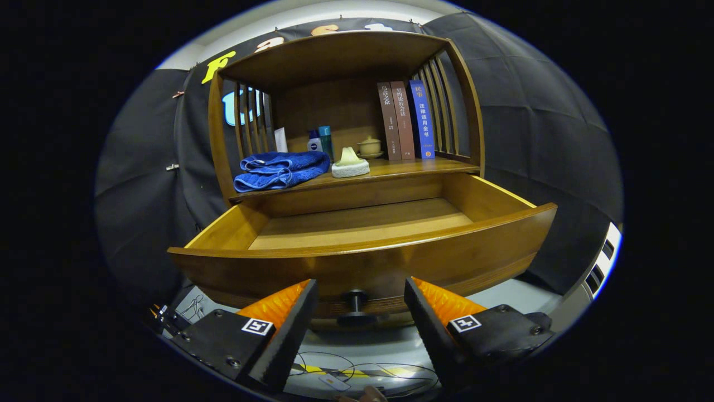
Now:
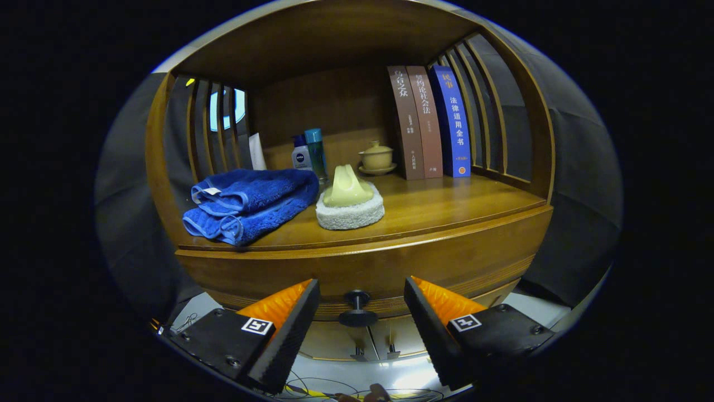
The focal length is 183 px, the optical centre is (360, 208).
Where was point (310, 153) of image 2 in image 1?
[322, 143]
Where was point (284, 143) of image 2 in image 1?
[300, 136]
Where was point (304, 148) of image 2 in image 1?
[317, 140]
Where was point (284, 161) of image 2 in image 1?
[301, 149]
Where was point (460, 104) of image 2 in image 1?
[427, 108]
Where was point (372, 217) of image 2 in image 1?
[363, 171]
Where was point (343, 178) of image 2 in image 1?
[347, 153]
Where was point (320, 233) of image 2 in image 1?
[333, 180]
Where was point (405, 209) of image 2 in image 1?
[381, 170]
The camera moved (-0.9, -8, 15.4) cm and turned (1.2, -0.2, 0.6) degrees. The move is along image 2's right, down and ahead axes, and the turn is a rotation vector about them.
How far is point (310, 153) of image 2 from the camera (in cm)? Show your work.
Same point in image 1: (322, 143)
Lens distortion: too large to triangulate
Depth ≈ 38.6 cm
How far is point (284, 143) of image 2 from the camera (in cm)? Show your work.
Same point in image 1: (300, 136)
Lens distortion: too large to triangulate
Depth ≈ 43.9 cm
